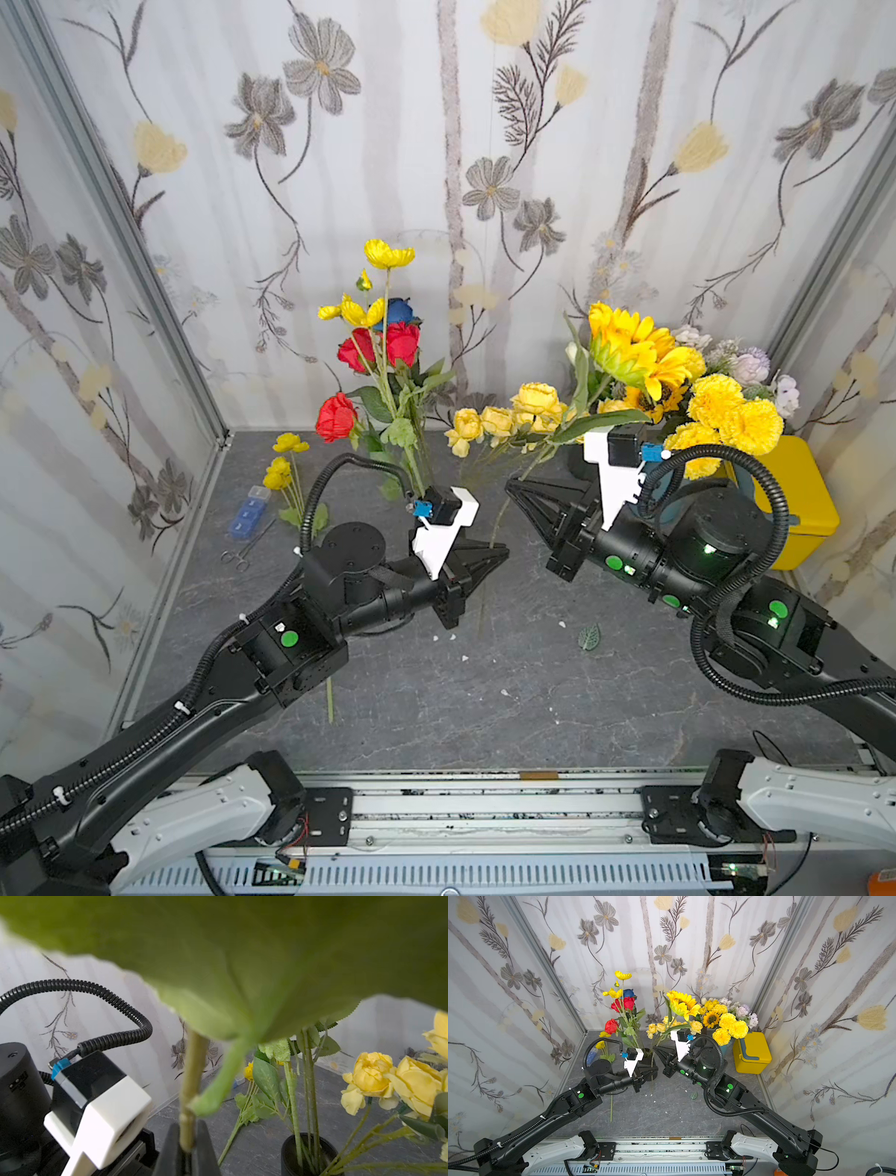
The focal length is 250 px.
does the spot at (93, 1127) sit closer to the lens than the spot at (307, 1042) does
Answer yes or no. Yes
Give me the depth of the spot at (157, 1052). (Unit: cm) 79.0cm
Looking at this photo, what's the depth of the spot at (39, 1045) in cm? 57.0cm
Based on this photo, what's the distance between the spot at (85, 1150) and the spot at (93, 1127) in cm? 1.7cm
What's the spatial distance between the spot at (307, 1042) and the spot at (39, 1045) in cm? 61.4cm
Depth check: which is nearer the camera, the spot at (174, 1074) or the spot at (85, 1150)? The spot at (85, 1150)
Give the depth of the spot at (128, 1124) relative to the camera. (Unit: cm) 12.6cm
how far apart the spot at (157, 1052) and the spot at (174, 1074)
(Unit: cm) 10.4cm
